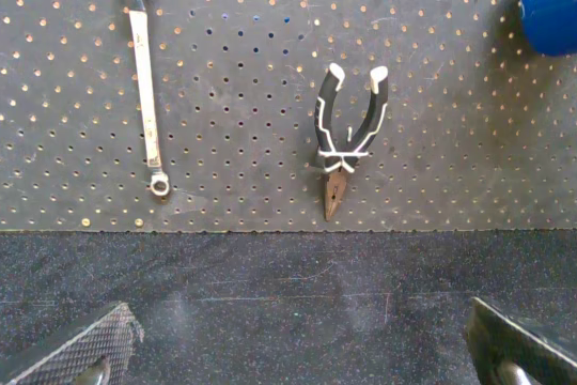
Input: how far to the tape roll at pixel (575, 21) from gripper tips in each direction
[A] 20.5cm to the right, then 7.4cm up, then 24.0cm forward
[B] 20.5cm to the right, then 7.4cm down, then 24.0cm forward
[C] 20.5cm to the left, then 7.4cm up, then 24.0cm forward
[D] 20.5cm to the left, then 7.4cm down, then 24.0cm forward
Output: A
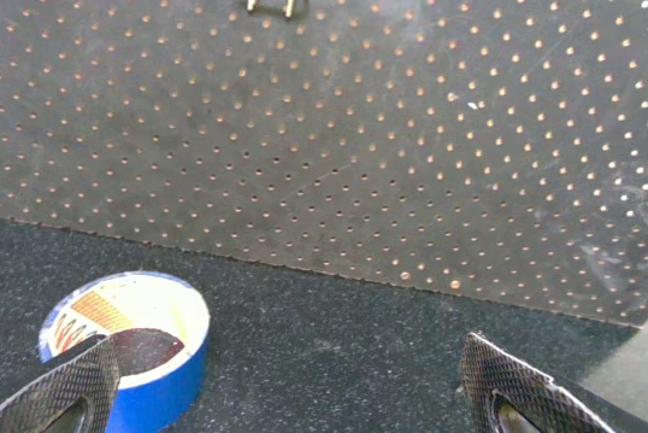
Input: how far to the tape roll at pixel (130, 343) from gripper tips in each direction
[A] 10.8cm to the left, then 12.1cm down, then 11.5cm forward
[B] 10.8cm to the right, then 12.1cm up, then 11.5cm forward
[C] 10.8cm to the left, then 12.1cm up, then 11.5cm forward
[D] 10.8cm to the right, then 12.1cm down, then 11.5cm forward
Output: A
